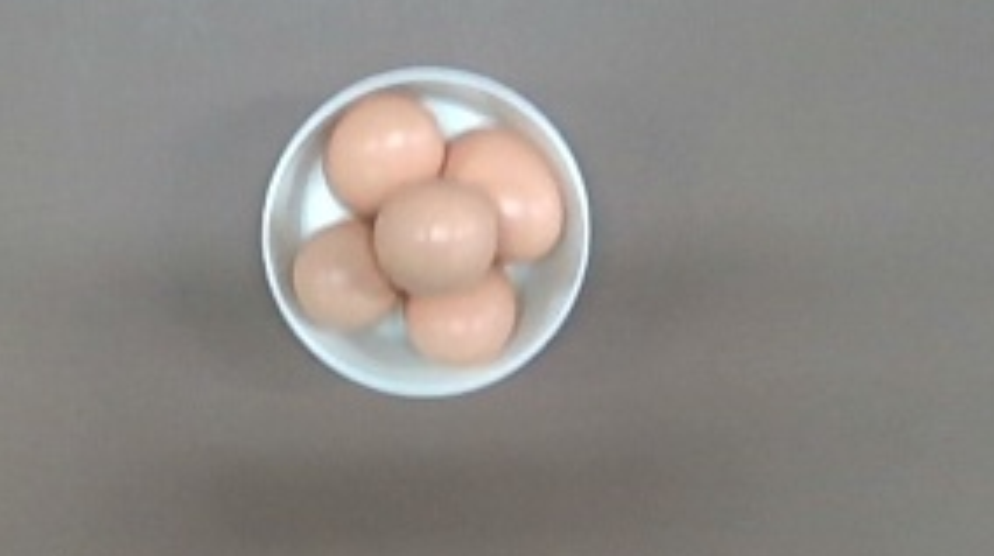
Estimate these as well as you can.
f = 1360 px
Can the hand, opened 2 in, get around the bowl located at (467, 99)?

no

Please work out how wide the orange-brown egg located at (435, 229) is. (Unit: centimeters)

4 cm

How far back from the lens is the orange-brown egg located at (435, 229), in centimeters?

49 cm

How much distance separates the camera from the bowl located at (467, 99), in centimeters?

52 cm

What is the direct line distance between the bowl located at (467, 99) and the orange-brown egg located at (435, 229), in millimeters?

59 mm

